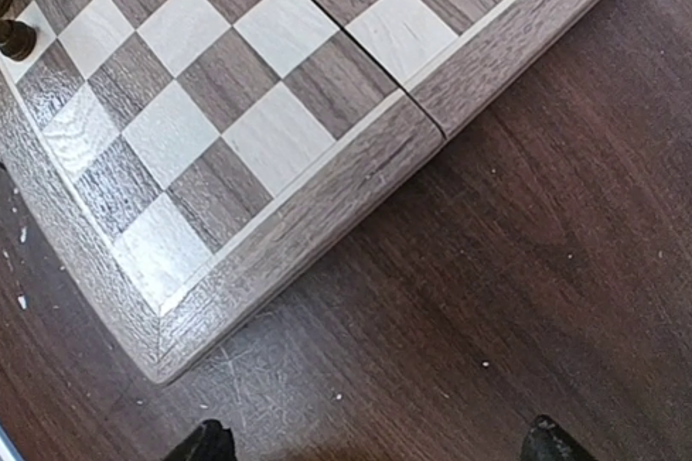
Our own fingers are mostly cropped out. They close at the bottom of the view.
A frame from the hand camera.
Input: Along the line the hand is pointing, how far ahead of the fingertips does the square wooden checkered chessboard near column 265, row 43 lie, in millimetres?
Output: 113 millimetres
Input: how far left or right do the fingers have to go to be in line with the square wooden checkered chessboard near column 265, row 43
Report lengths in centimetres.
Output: left 4.0 centimetres
